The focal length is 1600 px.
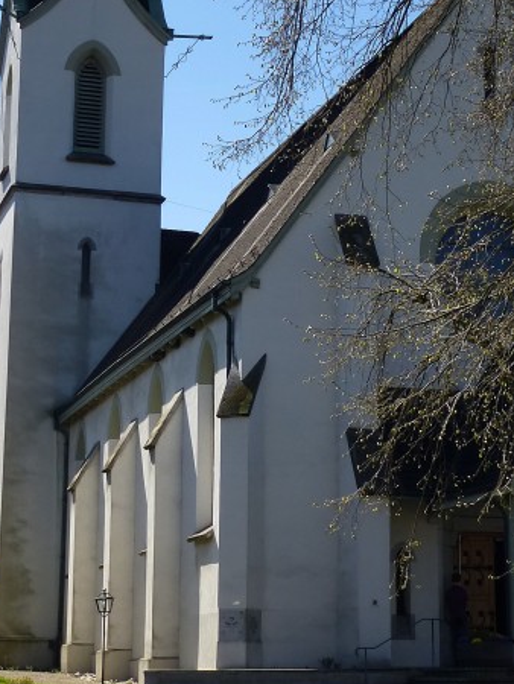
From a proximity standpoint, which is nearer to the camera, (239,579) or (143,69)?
(239,579)

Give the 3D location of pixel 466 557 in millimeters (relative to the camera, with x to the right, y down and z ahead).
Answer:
(3272, 3354, 25282)

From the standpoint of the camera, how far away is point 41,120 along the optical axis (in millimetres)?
39092

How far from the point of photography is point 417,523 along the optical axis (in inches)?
974

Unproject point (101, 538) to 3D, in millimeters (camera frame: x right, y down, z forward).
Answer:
(-3325, 4195, 35069)

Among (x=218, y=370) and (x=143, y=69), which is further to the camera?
(x=143, y=69)

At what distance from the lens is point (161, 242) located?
132 feet

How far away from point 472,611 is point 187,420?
5.82 m

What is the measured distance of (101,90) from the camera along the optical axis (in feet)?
130

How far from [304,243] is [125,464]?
836cm

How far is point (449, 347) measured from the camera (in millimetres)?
10312

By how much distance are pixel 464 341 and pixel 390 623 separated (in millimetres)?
14370

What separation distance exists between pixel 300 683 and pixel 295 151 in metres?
7.19

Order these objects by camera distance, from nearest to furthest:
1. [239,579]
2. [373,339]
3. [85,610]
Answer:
[373,339]
[239,579]
[85,610]

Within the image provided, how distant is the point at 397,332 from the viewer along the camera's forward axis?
1049cm

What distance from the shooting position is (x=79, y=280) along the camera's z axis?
3894 centimetres

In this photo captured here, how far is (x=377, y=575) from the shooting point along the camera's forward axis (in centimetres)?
2378

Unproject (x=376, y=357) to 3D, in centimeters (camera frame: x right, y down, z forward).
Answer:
(79, 11, 1069)

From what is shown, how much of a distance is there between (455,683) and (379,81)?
45.8 ft

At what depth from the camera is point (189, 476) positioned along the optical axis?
88.7 feet

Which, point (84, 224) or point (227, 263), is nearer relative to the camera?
point (227, 263)

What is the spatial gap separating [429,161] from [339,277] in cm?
1140

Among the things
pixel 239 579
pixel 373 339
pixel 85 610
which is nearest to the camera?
pixel 373 339
